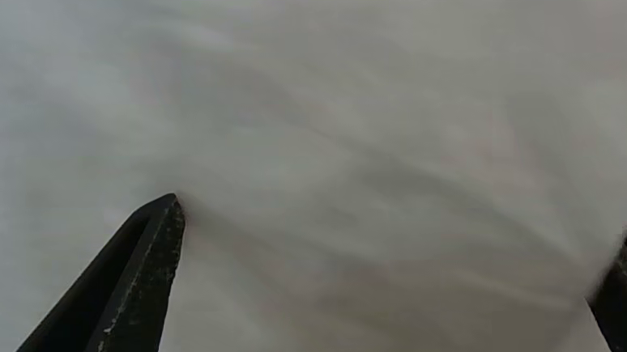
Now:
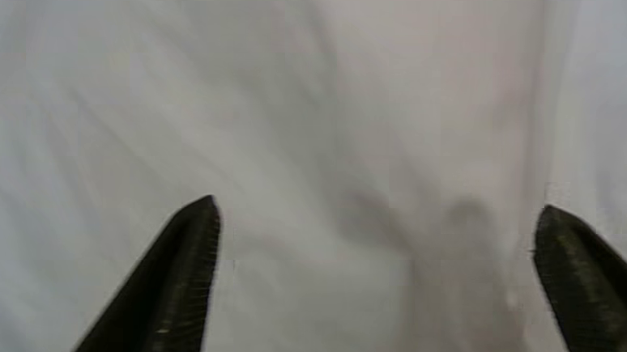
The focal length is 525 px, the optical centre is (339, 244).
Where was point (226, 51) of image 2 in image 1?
out of view
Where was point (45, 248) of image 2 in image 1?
out of view
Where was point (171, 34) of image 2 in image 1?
out of view
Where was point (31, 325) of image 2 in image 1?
out of view
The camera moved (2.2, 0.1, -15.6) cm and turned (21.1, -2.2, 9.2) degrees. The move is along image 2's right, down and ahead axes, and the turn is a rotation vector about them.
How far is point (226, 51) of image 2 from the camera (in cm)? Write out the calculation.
Same point in image 1: out of view, so can't triangulate
Estimated depth ≈ 23.6 cm
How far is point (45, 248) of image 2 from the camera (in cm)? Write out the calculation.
Same point in image 1: out of view, so can't triangulate
Estimated depth ≈ 27.9 cm
